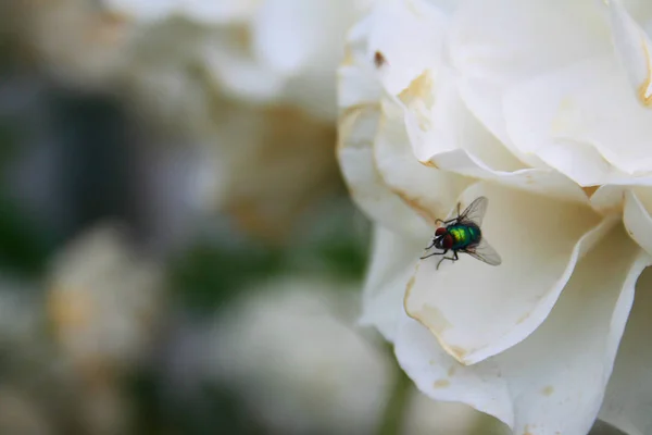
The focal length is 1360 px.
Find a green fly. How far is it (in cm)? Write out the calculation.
Pixel: (464, 235)
Opposite edges: (422, 259), (488, 201)
Size in pixels = sqrt((488 - 422)^2 + (259 - 201)^2) = 88 px
True size ≈ 1.2 cm
Depth = focal length * true size / size in pixels = 1360 * 1.2 / 88 = 18.5 cm
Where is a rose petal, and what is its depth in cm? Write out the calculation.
Pixel: (546, 356)
Opposite edges: (437, 399), (646, 262)
Size in pixels = sqrt((646 - 437)^2 + (399 - 262)^2) = 250 px
True size ≈ 3.4 cm
Depth = focal length * true size / size in pixels = 1360 * 3.4 / 250 = 18.5 cm
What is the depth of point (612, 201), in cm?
18.1
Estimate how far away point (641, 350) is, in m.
0.19
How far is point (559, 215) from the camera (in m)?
0.19
